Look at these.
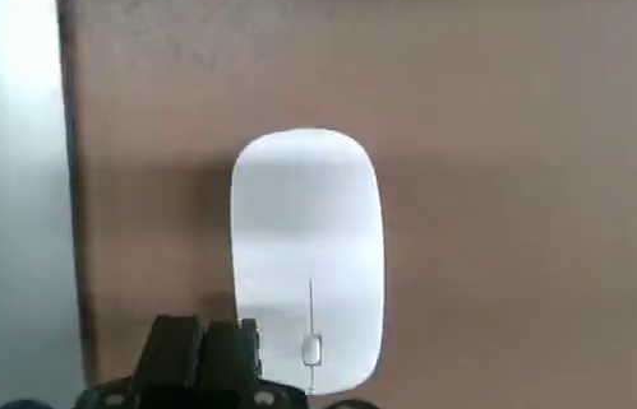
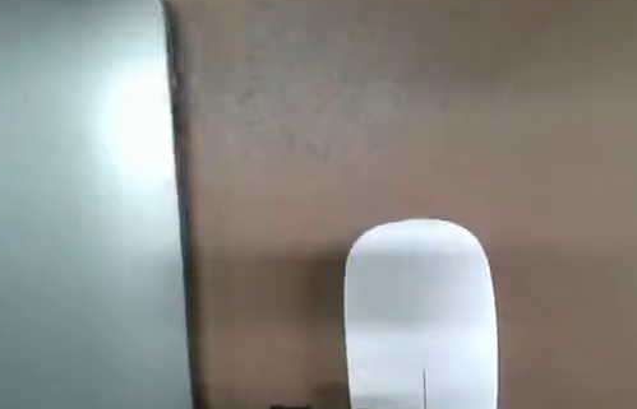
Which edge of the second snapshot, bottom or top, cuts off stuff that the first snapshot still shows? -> Bottom
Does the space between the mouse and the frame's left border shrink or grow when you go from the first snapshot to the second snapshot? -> Grow
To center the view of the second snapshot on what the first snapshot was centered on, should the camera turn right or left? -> Right
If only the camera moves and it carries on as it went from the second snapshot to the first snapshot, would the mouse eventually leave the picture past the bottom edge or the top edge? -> The top edge
